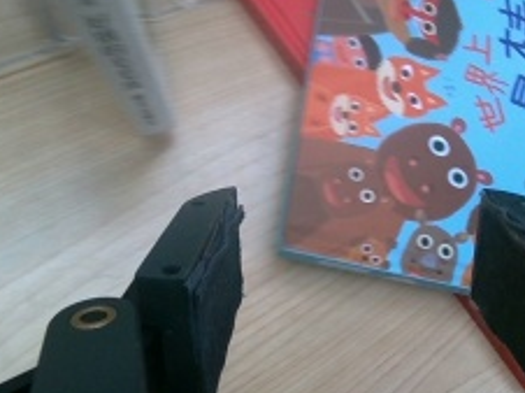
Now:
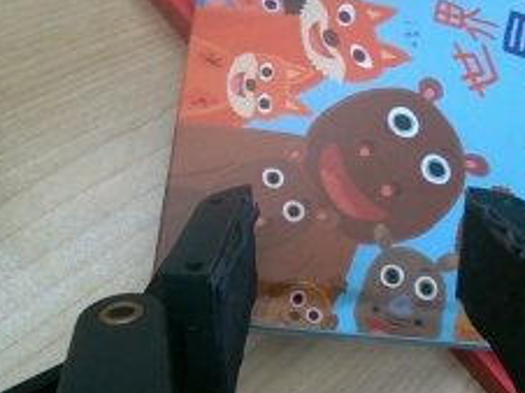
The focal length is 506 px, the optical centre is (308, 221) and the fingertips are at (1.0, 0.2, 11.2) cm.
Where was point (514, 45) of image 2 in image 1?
[518, 99]
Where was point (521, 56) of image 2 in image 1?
[522, 107]
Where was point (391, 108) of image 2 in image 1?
[432, 136]
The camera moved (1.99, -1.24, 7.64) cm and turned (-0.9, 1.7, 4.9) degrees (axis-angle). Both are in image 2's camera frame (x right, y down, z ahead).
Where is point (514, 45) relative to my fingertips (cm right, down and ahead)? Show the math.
Match in image 1: (518, 99)
Lens distortion: small
Corrected for the turn = (518, 99) rotated by (0.9, -1.7, -4.9) degrees = (490, 75)
Parallax in y = 75 - 45 = 30 px
Pixels from centre = 75 - 221 = -146 px
Depth = (focal length * move down - pixels from centre * move ahead) / parallax = (506 * (-1.24) - (-146) * 7.64) / 30 = (-627.44 - (-1115.44)) / 30 = 488 / 30 = 16.3 cm
Right of the camera = (x - centre x) * depth / focal length = (514 - 308) * 16.3 / 506 = 6.6 cm
Down from the camera = (y - centre y) * depth / focal length = (45 - 221) * 16.3 / 506 = -5.7 cm
From the fingertips = (right, down, depth) - fingertips = (6.6, -5.7, 16.3) - (1.0, 0.2, 11.2) = (5.6, -5.9, 5.1) cm
Between the fingers? no
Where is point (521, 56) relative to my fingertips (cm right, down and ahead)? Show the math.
Match in image 1: (522, 107)
Lens distortion: small
Corrected for the turn = (522, 107) rotated by (0.9, -1.7, -4.9) degrees = (495, 83)
Parallax in y = 83 - 56 = 27 px
Pixels from centre = 83 - 221 = -138 px
Depth = (focal length * move down - pixels from centre * move ahead) / parallax = (506 * (-1.24) - (-138) * 7.64) / 27 = (-627.44 - (-1054.32)) / 27 = 426.88 / 27 = 15.8 cm
Right of the camera = (x - centre x) * depth / focal length = (521 - 308) * 15.8 / 506 = 6.7 cm
Down from the camera = (y - centre y) * depth / focal length = (56 - 221) * 15.8 / 506 = -5.2 cm
From the fingertips = (right, down, depth) - fingertips = (6.7, -5.2, 15.8) - (1.0, 0.2, 11.2) = (5.7, -5.4, 4.6) cm
Between the fingers? no
